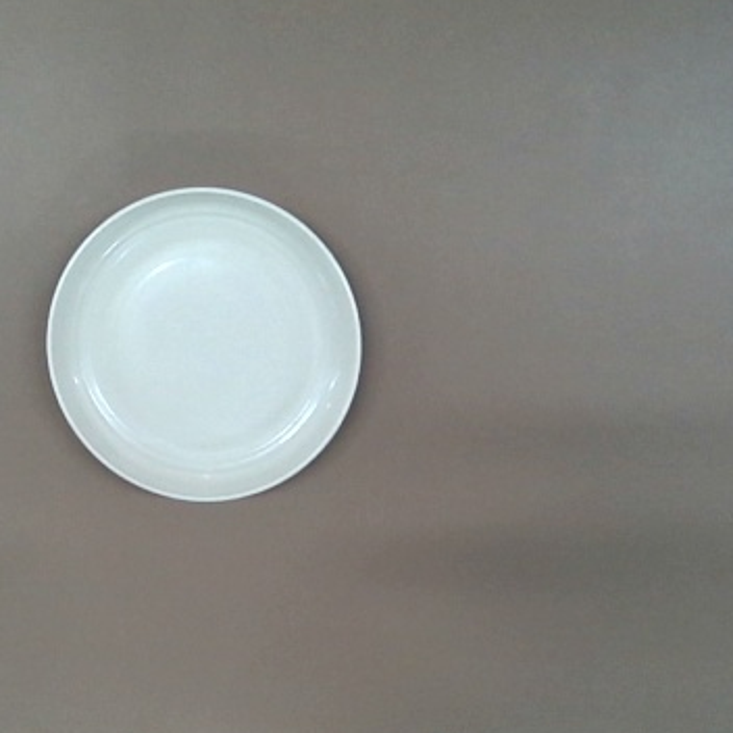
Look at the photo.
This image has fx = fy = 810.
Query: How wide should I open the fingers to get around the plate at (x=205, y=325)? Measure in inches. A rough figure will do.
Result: 8 inches
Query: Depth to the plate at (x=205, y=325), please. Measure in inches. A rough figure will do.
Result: Approximately 21 inches.
